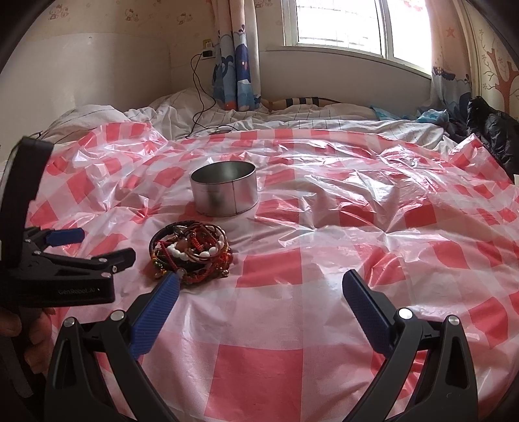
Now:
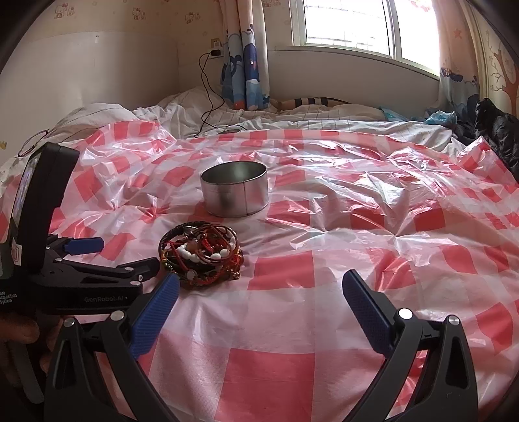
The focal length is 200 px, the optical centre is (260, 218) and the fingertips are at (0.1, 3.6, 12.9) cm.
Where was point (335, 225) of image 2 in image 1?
[324, 222]
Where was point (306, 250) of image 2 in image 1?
[294, 247]
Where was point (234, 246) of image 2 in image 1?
[222, 244]
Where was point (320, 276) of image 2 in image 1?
[308, 272]
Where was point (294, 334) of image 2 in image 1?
[282, 330]
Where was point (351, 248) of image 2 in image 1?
[340, 245]
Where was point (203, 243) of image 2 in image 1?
[192, 242]
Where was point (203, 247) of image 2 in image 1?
[192, 246]
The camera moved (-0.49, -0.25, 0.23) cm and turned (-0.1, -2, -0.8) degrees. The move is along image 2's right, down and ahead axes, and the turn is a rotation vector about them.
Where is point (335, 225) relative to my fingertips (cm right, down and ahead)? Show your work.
Same point in image 1: (324, 222)
Lens distortion: small
Corrected for the turn = (324, 222) rotated by (0.1, 2, 0.8) degrees = (332, 223)
Parallax in x = 332 - 335 = -3 px, too small to triangulate
Depth ~ 24.5 cm
Right of the camera ~ 9.7 cm
Down from the camera ~ 0.9 cm
Offset = (right, down, depth) - fingertips = (9.7, 0.9, 24.5) - (0.1, 3.6, 12.9) = (9.6, -2.7, 11.6) cm
Is that point where the fingertips would close? no
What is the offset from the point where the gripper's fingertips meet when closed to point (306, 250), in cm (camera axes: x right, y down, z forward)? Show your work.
Same point in image 1: (294, 247)
Lens distortion: small
Corrected for the turn = (294, 247) rotated by (0.1, 2, 0.8) degrees = (301, 247)
Parallax in x = 301 - 306 = -5 px, too small to triangulate
Depth ~ 20.0 cm
Right of the camera = (x - centre x) * depth / focal length = (306 - 260) * 20.0 / 200 = 4.6 cm
Down from the camera = (y - centre y) * depth / focal length = (250 - 218) * 20.0 / 200 = 3.2 cm
Offset = (right, down, depth) - fingertips = (4.6, 3.2, 20.0) - (0.1, 3.6, 12.9) = (4.5, -0.4, 7.1) cm
Is that point where the fingertips would close? no
